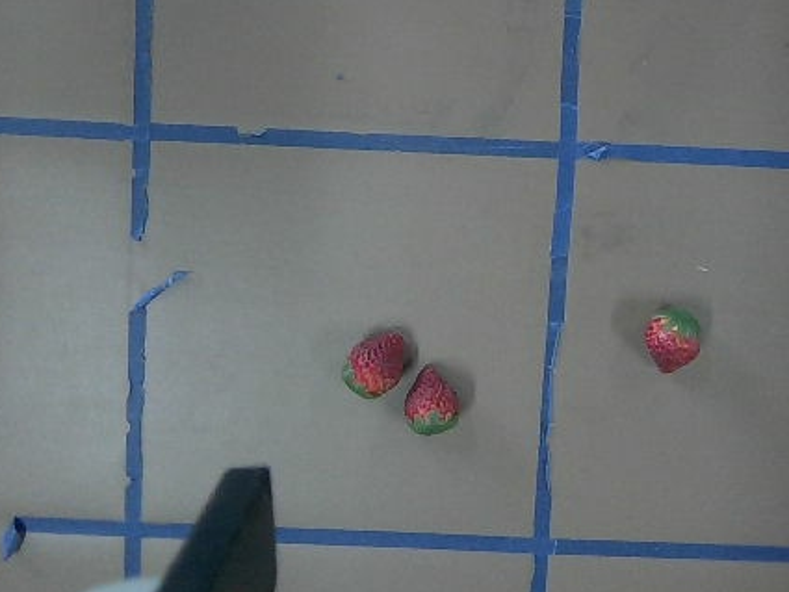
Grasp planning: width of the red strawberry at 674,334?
It's about 3 centimetres across.

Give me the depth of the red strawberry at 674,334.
About 48 centimetres from the camera.

